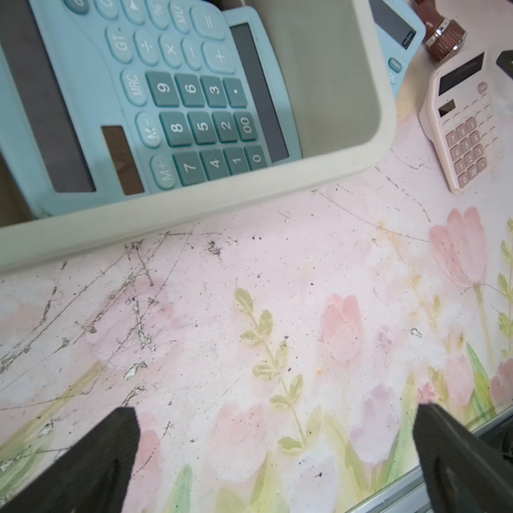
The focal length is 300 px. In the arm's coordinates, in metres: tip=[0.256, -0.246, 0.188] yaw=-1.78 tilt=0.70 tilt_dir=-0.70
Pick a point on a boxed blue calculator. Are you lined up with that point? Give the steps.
Boxed blue calculator: pixel (157, 91)
Going straight down, the gripper lands at: (202, 344)
Offset right in the picture ≈ -0.042 m
Offset up in the picture ≈ 0.142 m
Picture right, in the arm's axes = (cos(yaw), sin(yaw)) = (cos(-1.78), sin(-1.78)) = (-0.208, -0.978)
Picture up, in the arm's axes = (-sin(yaw), cos(yaw)) = (0.978, -0.208)
Move = offset right · picture right + offset up · picture up = -0.042 · (-0.208, -0.978) + 0.142 · (0.978, -0.208) = (0.148, 0.012) m
Target = tip + move = (0.256, -0.246) + (0.148, 0.012) = (0.404, -0.234) m
Length of the move = √(0.148² + 0.012²) = 0.148 m
Lined up (within 0.02 m)? 0.148 ≥ 0.02, so no
